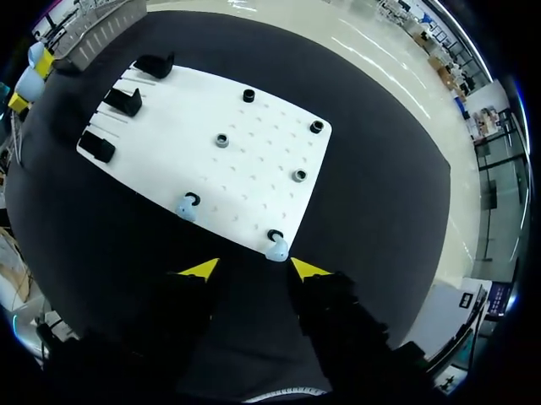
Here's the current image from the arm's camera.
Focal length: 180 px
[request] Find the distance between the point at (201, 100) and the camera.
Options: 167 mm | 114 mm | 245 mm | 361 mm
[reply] 167 mm
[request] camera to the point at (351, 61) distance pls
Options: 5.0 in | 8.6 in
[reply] 8.6 in
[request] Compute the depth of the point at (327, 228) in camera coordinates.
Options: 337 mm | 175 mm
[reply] 175 mm
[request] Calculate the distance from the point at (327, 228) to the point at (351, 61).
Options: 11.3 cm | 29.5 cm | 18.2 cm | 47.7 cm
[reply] 29.5 cm
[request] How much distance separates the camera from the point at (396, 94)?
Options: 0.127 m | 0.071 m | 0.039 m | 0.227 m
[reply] 0.227 m
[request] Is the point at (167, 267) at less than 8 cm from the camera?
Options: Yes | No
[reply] No
